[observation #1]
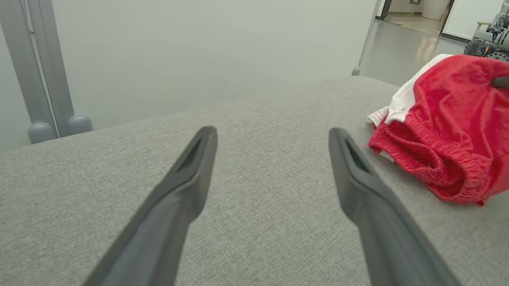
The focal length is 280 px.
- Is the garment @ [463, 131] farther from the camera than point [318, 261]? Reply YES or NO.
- YES
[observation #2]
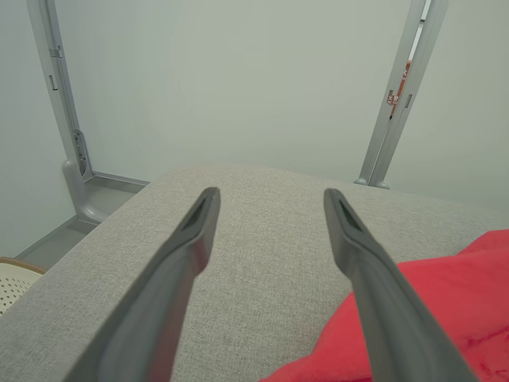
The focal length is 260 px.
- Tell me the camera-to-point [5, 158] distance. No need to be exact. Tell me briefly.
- It's about 0.55 metres away.
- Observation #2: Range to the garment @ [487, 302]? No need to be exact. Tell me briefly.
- Roughly 0.21 metres from the viewpoint.
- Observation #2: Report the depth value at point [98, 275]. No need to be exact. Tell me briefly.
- 0.27 metres, roughly.
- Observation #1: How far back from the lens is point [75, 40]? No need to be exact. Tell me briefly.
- Its depth is about 0.50 metres.
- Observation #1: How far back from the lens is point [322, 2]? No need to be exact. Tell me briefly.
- It's 0.81 metres away.
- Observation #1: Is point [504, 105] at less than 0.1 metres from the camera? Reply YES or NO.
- NO
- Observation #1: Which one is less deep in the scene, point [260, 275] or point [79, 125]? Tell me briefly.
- Closer: point [260, 275]
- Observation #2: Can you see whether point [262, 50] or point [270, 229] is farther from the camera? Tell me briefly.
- I think point [262, 50].
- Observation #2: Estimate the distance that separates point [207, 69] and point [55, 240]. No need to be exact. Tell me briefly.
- ~0.63 metres
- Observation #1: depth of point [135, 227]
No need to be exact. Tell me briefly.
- Looks like 0.07 metres.
